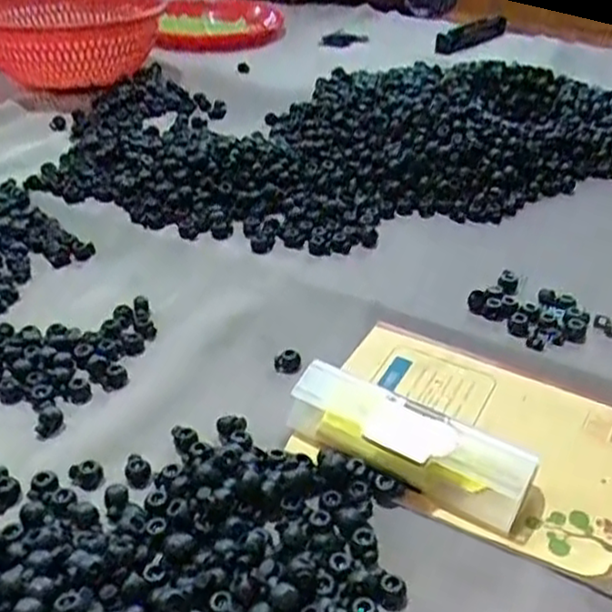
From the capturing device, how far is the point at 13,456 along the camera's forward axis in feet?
1.54

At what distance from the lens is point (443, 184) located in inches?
28.30

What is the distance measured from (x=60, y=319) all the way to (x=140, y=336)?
7.6 cm

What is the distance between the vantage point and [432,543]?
414 millimetres

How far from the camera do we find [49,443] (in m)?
0.48

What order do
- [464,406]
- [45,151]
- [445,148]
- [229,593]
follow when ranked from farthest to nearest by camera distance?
[45,151], [445,148], [464,406], [229,593]

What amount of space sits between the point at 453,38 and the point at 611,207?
19.48 inches

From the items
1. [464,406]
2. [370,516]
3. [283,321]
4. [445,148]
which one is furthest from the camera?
[445,148]

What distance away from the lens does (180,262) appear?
25.41 inches

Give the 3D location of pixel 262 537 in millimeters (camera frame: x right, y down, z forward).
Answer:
(-24, 126, 393)

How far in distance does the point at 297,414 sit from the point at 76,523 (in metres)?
0.15

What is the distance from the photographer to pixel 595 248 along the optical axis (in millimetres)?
845

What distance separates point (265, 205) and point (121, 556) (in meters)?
0.40

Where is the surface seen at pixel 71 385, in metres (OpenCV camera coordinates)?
(-0.164, 0.056, 0.513)

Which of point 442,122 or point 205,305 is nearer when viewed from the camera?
point 205,305

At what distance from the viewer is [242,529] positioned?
1.309 ft

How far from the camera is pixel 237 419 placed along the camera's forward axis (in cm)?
47.8

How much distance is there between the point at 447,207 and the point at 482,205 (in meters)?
0.04

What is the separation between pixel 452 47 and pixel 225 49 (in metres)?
0.40

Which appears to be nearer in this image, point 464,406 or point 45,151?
point 464,406

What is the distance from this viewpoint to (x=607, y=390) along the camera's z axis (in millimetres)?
493

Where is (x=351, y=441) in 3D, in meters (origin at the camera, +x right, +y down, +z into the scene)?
(0.028, 0.084, 0.451)

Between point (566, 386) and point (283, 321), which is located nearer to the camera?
point (566, 386)
